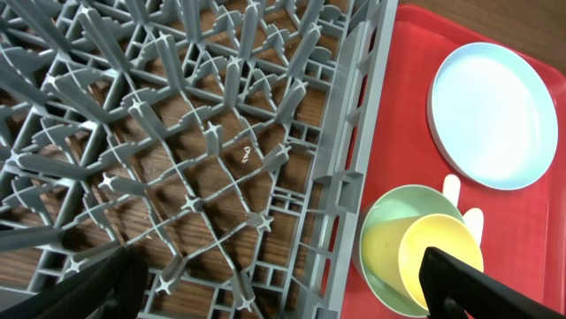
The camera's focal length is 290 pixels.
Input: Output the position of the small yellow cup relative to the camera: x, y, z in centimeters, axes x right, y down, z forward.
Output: (8.9, 6.4, 22.7)
